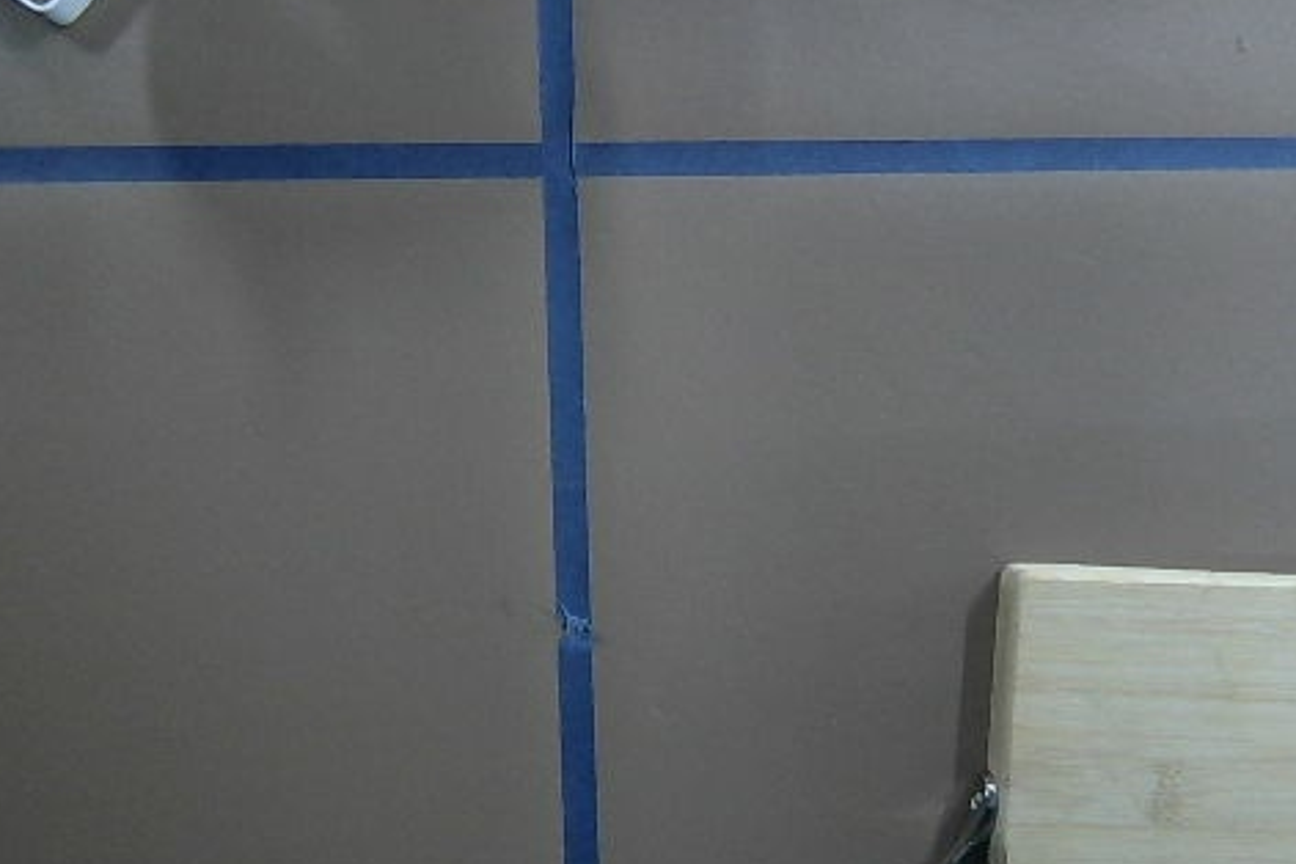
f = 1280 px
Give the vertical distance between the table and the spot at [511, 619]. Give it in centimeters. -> 0 cm
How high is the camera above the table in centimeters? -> 37 cm
